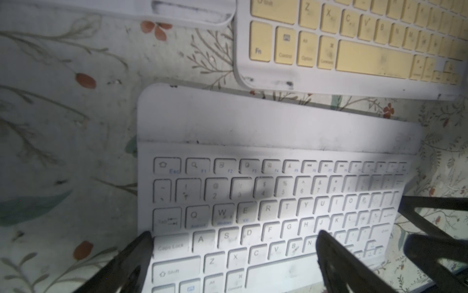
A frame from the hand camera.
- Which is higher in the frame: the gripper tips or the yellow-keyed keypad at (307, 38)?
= The yellow-keyed keypad at (307, 38).
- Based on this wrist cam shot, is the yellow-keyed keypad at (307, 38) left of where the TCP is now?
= No.
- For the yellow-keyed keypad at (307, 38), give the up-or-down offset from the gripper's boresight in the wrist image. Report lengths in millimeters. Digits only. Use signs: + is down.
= -98
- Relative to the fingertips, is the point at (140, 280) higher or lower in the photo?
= Lower.
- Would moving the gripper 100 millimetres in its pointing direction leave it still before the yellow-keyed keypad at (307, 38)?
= No.
